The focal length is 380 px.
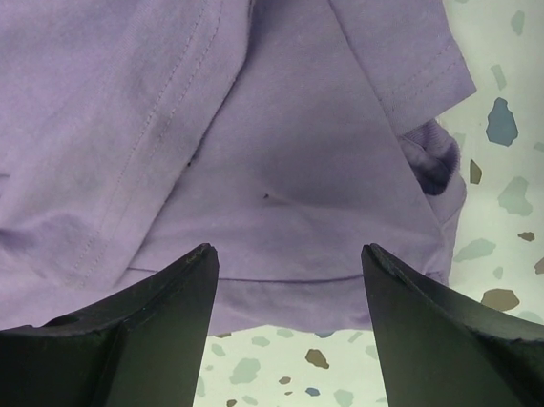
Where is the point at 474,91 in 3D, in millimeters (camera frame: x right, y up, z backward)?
(79, 44, -142)

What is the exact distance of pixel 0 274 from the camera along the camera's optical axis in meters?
0.212

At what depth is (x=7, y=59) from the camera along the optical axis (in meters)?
0.156

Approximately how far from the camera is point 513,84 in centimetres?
14.6

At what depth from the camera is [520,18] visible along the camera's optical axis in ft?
0.445

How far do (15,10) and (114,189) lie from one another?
0.253ft

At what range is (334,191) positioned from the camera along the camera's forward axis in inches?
6.59

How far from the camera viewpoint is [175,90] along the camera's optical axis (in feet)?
0.488

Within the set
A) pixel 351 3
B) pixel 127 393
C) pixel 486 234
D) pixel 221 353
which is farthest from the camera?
pixel 221 353

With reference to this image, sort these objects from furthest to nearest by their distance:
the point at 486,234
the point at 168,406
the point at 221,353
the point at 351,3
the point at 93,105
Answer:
the point at 221,353 → the point at 486,234 → the point at 93,105 → the point at 351,3 → the point at 168,406

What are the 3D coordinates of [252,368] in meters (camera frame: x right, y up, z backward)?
(-0.012, -0.103, -0.233)

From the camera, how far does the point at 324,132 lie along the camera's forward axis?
15.5 centimetres

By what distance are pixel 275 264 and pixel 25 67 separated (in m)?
0.137

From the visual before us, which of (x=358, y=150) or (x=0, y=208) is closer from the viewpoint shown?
(x=358, y=150)

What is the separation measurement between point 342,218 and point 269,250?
1.53 inches

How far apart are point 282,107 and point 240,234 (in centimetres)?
6.6

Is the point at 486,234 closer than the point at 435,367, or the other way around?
the point at 435,367

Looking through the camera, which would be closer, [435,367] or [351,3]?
[435,367]

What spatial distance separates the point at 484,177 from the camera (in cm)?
16.5

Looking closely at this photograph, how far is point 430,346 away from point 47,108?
16.9 centimetres

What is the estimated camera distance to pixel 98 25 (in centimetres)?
14.8

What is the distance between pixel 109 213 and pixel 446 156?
0.511ft

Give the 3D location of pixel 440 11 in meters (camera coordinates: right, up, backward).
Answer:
(0.061, 0.069, -0.132)
